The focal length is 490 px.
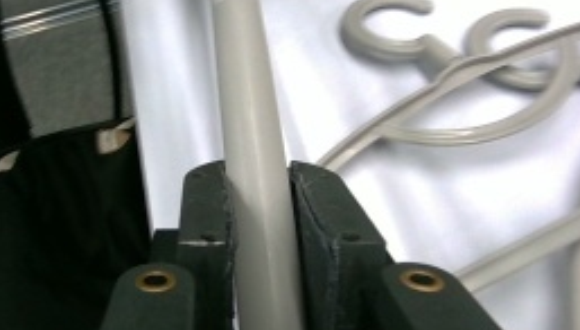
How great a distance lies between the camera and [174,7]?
33.7cm

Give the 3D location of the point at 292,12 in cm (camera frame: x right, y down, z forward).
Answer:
(0.0, -10.1, 33.0)

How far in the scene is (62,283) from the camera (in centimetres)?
29.3

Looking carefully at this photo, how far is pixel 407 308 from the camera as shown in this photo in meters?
0.066

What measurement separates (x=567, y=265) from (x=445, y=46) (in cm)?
12.8

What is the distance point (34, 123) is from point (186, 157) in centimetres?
106.7

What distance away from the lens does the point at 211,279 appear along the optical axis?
76 mm

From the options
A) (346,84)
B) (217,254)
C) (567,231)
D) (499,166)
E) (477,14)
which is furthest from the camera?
(477,14)

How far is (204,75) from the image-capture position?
0.301 metres

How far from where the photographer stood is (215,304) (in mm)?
76

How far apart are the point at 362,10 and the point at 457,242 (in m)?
0.161

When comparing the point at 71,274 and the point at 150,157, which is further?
the point at 71,274

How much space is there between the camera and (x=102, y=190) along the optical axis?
35.2 centimetres

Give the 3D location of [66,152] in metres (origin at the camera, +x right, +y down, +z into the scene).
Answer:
(-0.182, -0.010, 0.378)

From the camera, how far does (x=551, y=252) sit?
0.218 m

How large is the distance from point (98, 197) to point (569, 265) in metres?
0.290

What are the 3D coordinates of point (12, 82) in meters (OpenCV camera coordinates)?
(-0.302, -0.090, 0.497)

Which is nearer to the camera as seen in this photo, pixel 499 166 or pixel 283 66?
pixel 499 166

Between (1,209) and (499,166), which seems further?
(1,209)

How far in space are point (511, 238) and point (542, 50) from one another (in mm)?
111

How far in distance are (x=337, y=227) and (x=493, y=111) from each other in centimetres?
22.6

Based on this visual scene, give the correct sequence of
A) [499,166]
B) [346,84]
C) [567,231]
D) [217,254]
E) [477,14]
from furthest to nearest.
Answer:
[477,14] → [346,84] → [499,166] → [567,231] → [217,254]

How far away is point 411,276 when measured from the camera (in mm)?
74
